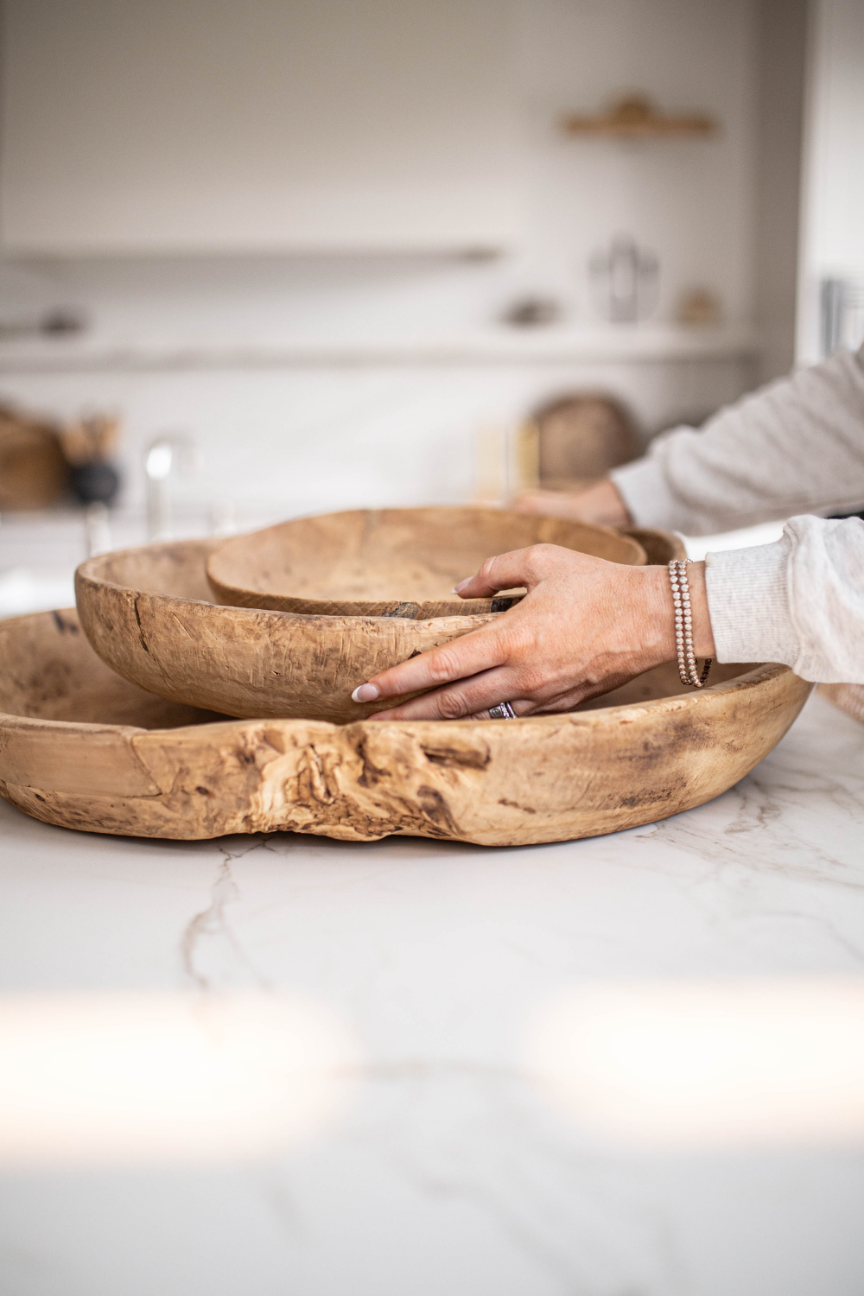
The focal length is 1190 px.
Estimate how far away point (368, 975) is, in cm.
46.7
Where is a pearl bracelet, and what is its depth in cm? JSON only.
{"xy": [685, 626], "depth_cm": 59.0}
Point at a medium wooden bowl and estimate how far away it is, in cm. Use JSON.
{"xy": [241, 640], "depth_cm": 55.1}
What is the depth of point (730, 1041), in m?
0.43
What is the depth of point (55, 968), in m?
0.47
